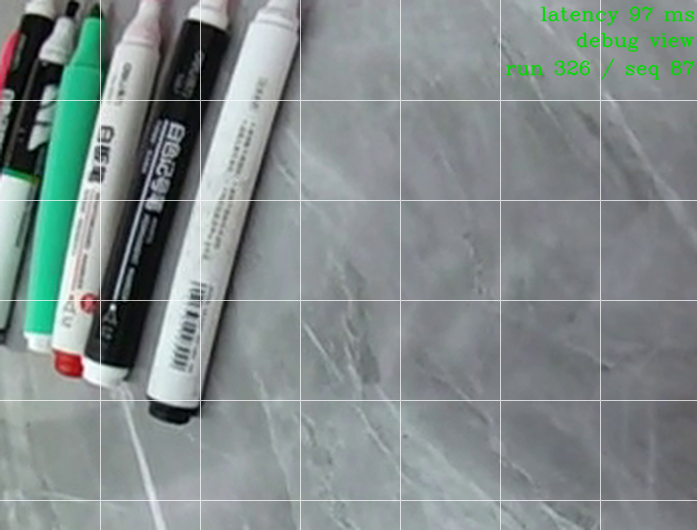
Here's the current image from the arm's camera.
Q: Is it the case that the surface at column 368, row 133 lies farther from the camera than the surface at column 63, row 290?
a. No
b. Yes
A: a
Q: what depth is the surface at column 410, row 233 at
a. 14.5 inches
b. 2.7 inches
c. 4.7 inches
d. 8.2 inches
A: d
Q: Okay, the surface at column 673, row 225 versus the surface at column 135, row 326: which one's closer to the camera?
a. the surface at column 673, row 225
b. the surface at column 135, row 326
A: a
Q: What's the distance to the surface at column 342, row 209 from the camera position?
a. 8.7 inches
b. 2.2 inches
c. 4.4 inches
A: a
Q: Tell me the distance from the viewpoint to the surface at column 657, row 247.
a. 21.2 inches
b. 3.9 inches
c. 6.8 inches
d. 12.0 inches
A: c
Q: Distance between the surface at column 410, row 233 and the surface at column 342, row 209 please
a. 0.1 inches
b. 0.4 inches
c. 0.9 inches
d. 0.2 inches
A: c
